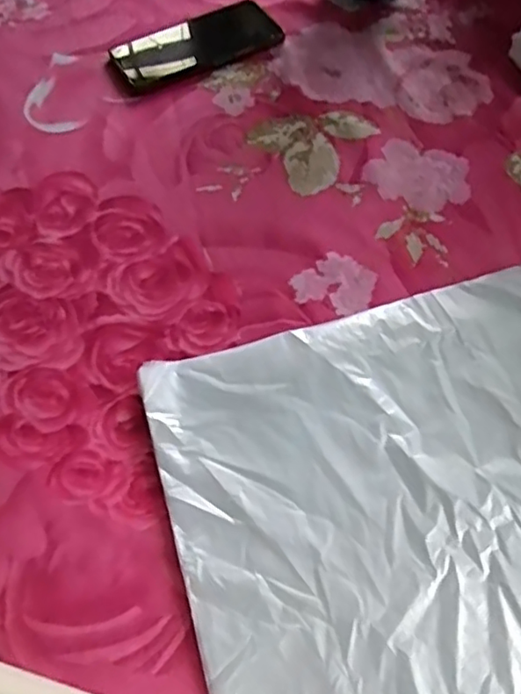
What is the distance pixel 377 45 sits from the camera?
1.940ft

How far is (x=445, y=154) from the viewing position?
52.5 centimetres

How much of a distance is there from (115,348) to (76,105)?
0.865 ft

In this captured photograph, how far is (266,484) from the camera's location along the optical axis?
1.268 ft

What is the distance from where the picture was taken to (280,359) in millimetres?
423

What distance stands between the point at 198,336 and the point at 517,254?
24.7 centimetres

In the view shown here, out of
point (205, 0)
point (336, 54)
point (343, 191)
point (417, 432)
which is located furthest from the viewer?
point (205, 0)

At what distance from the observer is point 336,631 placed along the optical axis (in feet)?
1.110

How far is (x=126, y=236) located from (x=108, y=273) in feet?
0.123

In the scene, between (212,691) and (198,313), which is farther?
(198,313)

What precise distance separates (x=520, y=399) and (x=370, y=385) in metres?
0.097

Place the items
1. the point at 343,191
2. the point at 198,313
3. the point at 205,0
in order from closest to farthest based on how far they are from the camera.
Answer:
1. the point at 198,313
2. the point at 343,191
3. the point at 205,0

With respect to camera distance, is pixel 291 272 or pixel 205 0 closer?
pixel 291 272

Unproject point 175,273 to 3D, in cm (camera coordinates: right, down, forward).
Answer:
(-6.5, -5.7, 47.8)

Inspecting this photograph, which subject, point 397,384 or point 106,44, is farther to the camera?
point 106,44

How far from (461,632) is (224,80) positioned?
0.494 metres

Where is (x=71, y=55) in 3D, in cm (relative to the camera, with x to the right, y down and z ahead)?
(-18.7, -28.9, 61.6)

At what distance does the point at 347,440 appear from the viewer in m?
0.396

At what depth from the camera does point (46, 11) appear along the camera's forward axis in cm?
65.9

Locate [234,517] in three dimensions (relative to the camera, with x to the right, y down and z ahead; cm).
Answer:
(-1.6, 10.3, 37.6)

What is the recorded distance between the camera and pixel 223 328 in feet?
1.473

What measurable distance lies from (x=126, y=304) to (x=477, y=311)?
25.4cm

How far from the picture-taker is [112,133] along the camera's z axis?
0.563m
